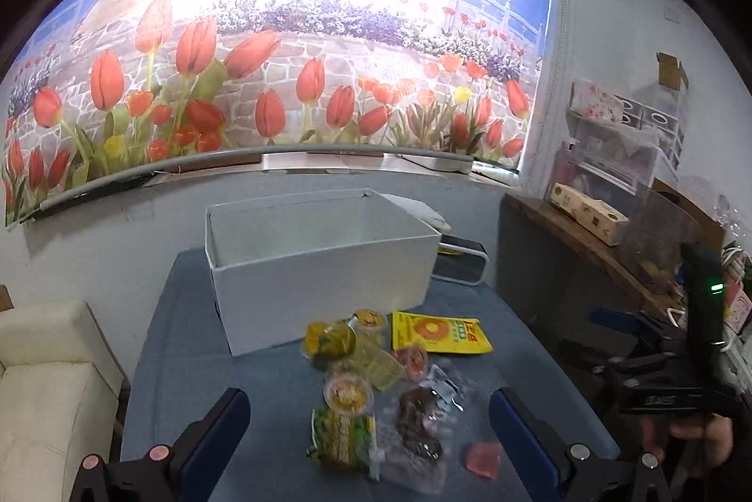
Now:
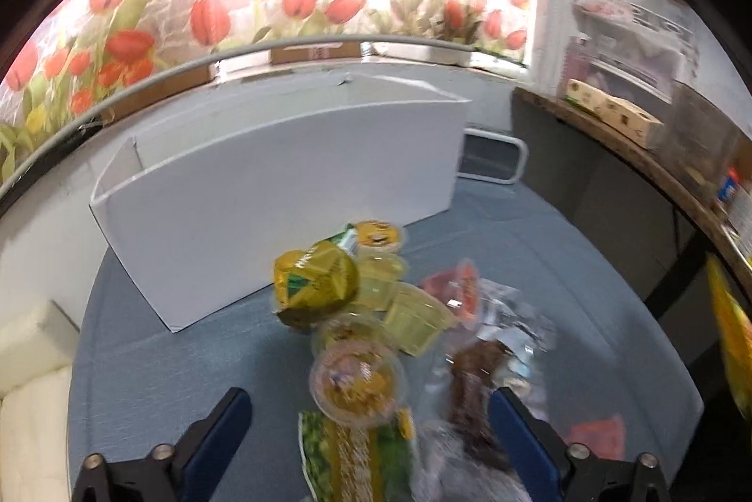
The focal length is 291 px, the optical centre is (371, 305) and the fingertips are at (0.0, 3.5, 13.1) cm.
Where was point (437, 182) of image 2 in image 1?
[414, 287]
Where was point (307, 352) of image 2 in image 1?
[322, 377]
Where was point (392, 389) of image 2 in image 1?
[365, 401]
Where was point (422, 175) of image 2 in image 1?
[404, 283]
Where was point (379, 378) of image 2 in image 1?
[359, 394]
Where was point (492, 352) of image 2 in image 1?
[426, 394]
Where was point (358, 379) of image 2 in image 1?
[348, 393]
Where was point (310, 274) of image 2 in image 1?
[331, 337]
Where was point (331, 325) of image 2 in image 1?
[337, 365]
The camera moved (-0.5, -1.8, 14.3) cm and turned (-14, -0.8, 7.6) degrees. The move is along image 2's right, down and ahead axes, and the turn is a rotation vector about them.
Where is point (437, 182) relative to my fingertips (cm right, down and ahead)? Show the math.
Same point in image 1: (414, 287)
Lens distortion: too large to triangulate
Depth by eye ≈ 24.7 cm
Right of the camera ≈ 6.0 cm
Down from the camera ≈ -11.4 cm
From the fingertips = (right, down, depth) − fingertips = (6.0, -11.4, 24.7) − (0.0, 3.5, 13.1) = (6.0, -14.9, 11.6) cm
Between the fingers? no
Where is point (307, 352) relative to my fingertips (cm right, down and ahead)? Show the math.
Same point in image 1: (322, 377)
Lens distortion: too large to triangulate
Depth by eye ≈ 18.2 cm
Right of the camera = (x − centre x) × depth ÷ focal length = (307 − 371) × 18.2 ÷ 291 = -4.0 cm
Down from the camera = (y − centre y) × depth ÷ focal length = (352 − 305) × 18.2 ÷ 291 = 2.9 cm
From the fingertips = (right, down, depth) − fingertips = (-4.0, 2.9, 18.2) − (0.0, 3.5, 13.1) = (-4.0, -0.6, 5.1) cm
Between the fingers? no
